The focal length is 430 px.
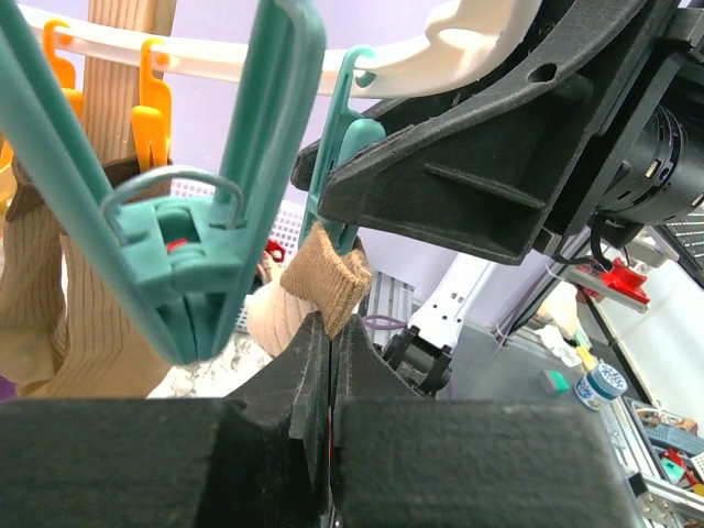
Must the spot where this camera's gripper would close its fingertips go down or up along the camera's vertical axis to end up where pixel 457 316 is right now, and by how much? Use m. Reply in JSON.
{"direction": "down", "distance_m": 0.039}

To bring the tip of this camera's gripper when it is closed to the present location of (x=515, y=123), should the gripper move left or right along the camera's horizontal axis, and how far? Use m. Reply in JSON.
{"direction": "right", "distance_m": 0.060}

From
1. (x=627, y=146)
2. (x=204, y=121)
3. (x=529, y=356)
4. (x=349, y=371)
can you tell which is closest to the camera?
(x=349, y=371)

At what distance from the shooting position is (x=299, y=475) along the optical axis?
64 millimetres

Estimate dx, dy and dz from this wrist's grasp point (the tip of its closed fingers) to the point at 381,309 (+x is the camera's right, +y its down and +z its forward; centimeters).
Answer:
(5.5, 5.7, 66.5)

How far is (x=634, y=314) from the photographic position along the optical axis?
292.1cm

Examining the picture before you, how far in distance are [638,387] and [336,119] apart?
3.137 metres

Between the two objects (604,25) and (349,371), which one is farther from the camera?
(604,25)

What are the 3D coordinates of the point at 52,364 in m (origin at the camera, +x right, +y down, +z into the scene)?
(-0.232, 0.073, 0.325)

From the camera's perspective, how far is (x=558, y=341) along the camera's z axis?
0.956m

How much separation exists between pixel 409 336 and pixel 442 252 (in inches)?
13.66

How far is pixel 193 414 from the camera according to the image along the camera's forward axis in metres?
0.034

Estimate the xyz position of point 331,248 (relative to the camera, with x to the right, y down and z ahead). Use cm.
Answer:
(-0.8, -0.7, 13.7)

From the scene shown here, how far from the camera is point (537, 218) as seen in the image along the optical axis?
151 millimetres

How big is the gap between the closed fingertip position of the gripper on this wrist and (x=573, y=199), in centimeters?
9.9

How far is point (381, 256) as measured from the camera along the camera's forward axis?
0.878m

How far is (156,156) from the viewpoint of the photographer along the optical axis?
196mm

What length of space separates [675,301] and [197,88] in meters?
3.022

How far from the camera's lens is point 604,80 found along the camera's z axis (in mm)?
134

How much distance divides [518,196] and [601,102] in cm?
3.7

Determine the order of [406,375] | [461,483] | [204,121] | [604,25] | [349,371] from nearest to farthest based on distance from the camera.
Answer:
[461,483] → [349,371] → [604,25] → [406,375] → [204,121]

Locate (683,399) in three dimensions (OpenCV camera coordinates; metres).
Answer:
(1.799, 0.715, 2.336)

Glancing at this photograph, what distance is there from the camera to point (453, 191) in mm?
146

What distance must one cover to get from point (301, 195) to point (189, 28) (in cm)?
32.1

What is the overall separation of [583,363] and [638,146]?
0.880 metres

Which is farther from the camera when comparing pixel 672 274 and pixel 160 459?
pixel 672 274

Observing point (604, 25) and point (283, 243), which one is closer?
point (604, 25)
